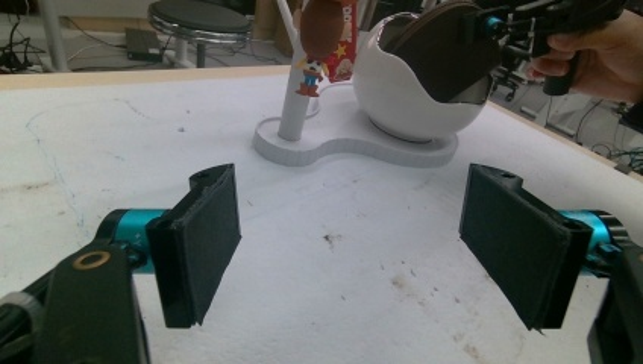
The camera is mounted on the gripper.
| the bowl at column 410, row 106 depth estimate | 29 cm |
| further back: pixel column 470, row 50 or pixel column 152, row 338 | pixel column 470, row 50 |
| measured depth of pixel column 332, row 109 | 36 cm |
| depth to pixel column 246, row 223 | 21 cm |
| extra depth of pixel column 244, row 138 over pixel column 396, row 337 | 12 cm |
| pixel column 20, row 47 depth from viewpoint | 148 cm |
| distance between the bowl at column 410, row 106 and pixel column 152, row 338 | 25 cm |
